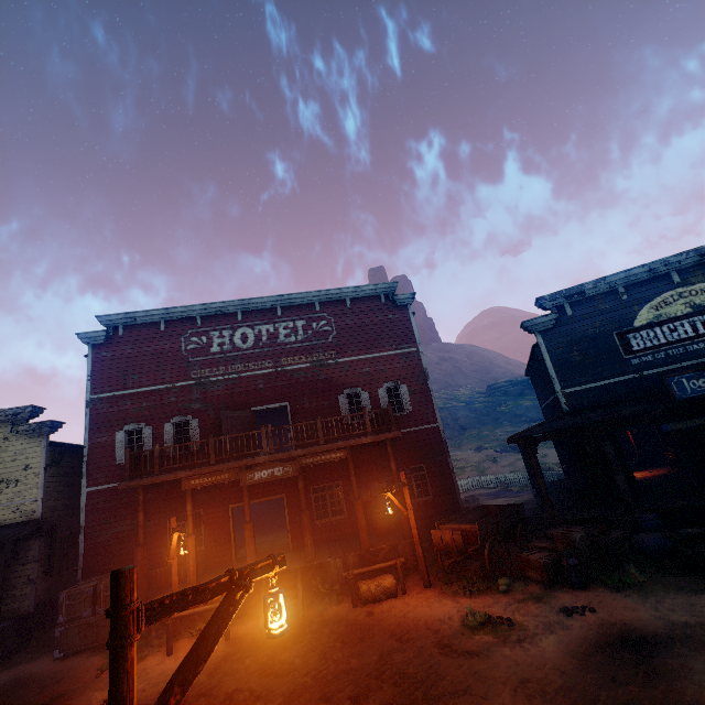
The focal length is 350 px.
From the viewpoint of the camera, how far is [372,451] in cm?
1659

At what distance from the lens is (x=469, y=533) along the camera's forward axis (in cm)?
1067

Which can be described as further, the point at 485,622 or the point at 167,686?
the point at 485,622

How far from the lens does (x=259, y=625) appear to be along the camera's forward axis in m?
10.1

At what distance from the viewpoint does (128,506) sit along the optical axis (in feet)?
48.5

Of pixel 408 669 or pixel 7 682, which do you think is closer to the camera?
pixel 408 669

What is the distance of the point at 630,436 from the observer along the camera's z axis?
18594 millimetres

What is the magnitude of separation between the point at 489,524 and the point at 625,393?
7331 mm

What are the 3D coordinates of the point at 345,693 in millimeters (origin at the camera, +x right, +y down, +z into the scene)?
(-131, 6238, 6449)

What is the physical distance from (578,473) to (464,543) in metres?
7.78

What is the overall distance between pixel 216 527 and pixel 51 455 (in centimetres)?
789

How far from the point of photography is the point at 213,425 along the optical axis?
1619 cm

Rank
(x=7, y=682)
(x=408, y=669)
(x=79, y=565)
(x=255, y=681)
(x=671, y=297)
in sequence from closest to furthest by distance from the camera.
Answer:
1. (x=408, y=669)
2. (x=255, y=681)
3. (x=7, y=682)
4. (x=671, y=297)
5. (x=79, y=565)

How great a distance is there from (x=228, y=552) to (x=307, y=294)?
1232 centimetres

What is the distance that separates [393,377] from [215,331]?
9.28m

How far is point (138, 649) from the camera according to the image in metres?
10.4

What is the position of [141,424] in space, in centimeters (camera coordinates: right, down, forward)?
(-947, 324, 1583)

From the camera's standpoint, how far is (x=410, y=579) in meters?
11.7

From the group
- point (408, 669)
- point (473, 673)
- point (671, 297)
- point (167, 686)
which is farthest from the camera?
point (671, 297)

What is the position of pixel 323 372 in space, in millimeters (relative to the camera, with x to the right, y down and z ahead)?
(-1454, 1015, 17562)

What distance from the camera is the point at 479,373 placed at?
7969cm

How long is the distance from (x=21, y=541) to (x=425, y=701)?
1525 cm
